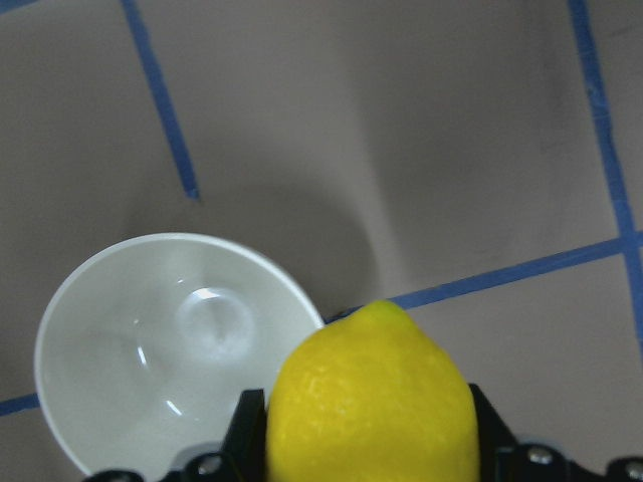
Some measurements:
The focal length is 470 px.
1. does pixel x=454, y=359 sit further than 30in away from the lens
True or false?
False
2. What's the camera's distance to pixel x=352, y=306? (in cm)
Roughly 29.3cm
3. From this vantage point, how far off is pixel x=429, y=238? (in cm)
Roughly 28.4cm
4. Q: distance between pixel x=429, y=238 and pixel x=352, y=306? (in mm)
Roughly 64mm
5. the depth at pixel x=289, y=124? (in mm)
Roughly 276mm
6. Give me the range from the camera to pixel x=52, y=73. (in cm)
Roughly 27.6cm
